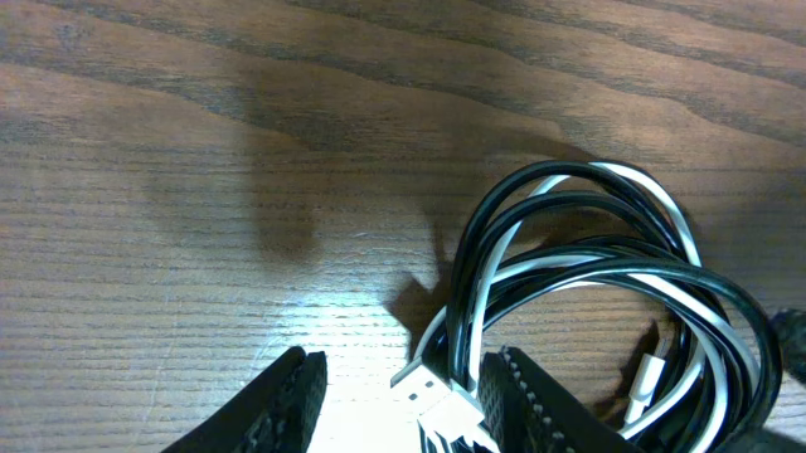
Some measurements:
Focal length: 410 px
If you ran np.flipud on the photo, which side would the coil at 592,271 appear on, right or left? right
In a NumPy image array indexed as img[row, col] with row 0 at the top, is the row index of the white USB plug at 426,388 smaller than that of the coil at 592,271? no
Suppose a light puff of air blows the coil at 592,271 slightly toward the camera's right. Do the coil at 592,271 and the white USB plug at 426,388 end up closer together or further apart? further apart
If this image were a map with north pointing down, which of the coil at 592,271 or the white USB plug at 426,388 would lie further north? the white USB plug
